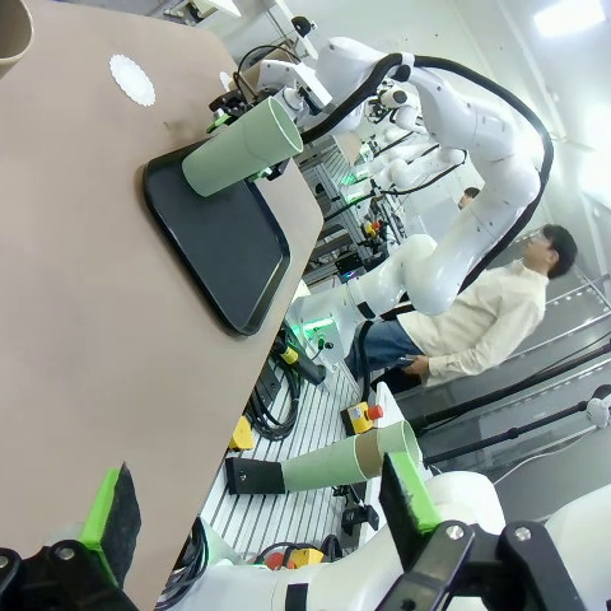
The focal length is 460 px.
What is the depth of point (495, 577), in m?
0.085
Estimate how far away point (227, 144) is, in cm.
58.4
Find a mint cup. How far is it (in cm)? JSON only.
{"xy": [264, 136], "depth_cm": 55.6}
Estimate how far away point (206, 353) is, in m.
0.522
